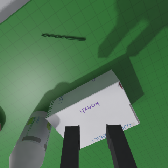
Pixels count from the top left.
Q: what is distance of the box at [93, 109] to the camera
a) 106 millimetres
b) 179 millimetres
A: b)
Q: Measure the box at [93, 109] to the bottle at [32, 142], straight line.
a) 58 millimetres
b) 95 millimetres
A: b)
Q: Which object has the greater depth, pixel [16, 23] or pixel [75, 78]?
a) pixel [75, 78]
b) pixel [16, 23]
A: a)
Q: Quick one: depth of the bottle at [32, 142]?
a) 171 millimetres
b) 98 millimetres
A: a)
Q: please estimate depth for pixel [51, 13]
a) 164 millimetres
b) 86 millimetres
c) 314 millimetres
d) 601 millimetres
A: a)
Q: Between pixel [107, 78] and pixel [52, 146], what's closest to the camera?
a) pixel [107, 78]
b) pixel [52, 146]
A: a)
